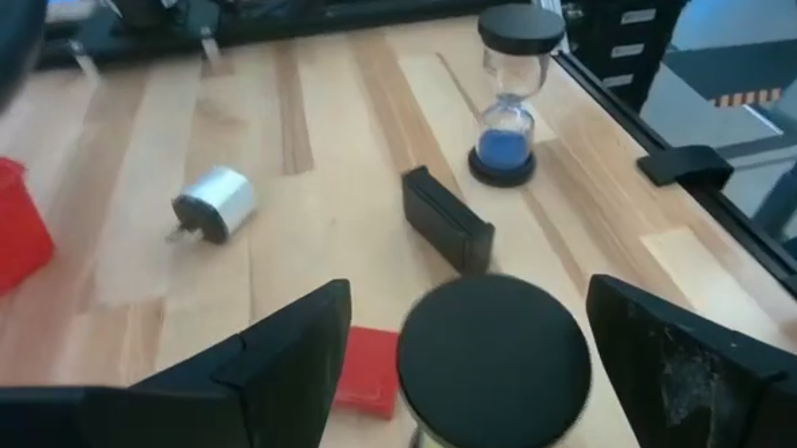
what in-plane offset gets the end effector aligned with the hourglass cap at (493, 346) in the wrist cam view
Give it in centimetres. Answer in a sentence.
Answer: Getting the TCP in line with the hourglass cap at (493, 346) takes 0.3 centimeters to the right and 0.5 centimeters down.
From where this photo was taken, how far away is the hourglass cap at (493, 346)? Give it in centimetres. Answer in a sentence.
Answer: The camera sees the hourglass cap at (493, 346) at a depth of 9.9 centimeters.
